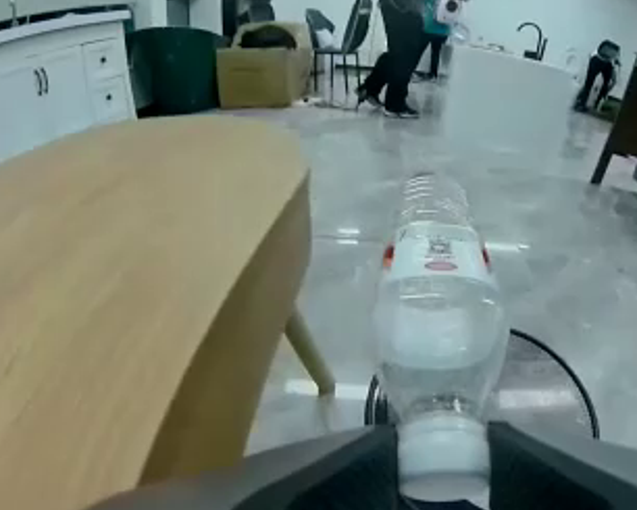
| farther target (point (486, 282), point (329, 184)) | Point (329, 184). |
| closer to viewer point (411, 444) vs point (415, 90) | Point (411, 444). |
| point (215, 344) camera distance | 12.8 centimeters. |
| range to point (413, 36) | 183.9 centimeters. |
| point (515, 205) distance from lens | 107.5 centimeters. |
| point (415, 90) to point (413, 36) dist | 162.4 centimeters. |
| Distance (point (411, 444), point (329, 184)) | 123.0 centimeters. |
